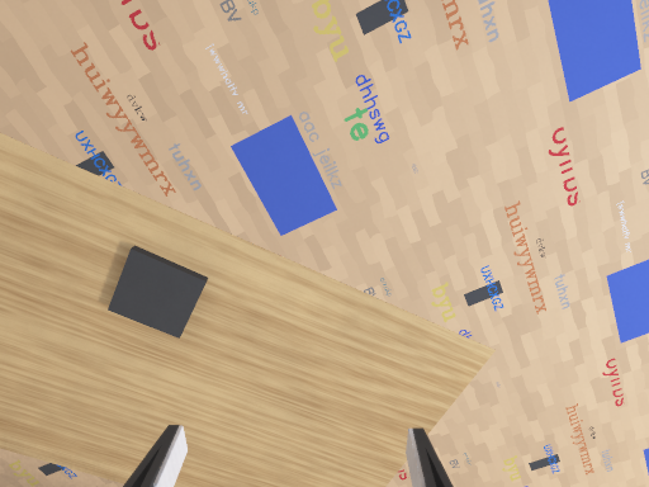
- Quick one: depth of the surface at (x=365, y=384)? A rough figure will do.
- ~14 in.
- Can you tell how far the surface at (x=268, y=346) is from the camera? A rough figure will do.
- ~13 in.
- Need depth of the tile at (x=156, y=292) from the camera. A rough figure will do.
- ~12 in.
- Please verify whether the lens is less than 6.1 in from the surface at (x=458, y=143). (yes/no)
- No.
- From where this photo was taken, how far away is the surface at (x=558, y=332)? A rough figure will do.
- ~13 in.
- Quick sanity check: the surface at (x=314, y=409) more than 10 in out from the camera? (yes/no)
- Yes.
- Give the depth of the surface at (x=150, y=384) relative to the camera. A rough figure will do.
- ~13 in.
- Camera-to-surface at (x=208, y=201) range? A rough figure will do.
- ~11 in.
